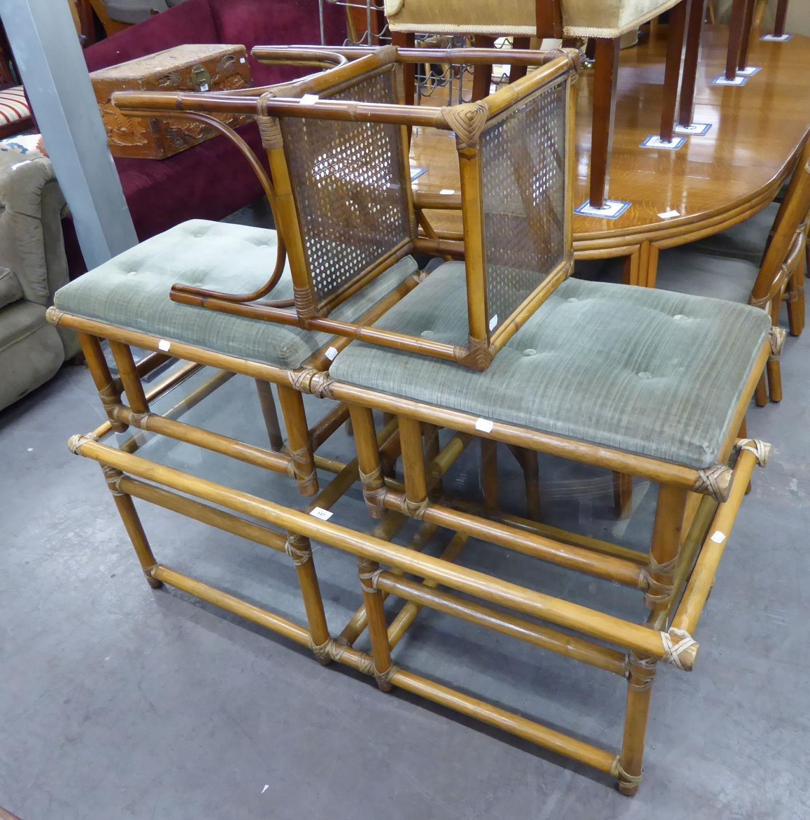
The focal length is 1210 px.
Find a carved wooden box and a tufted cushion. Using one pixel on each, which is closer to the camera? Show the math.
Carved wooden box: pixel (169, 78), depth ≈ 296.5 cm
Tufted cushion: pixel (583, 365), depth ≈ 153.0 cm
Compare the depths: 153.0 < 296.5
Closer to the camera: tufted cushion
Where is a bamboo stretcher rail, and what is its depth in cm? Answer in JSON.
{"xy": [400, 558], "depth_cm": 167.1}
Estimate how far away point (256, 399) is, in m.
1.90
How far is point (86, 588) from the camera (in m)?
2.17
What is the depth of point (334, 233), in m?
1.66
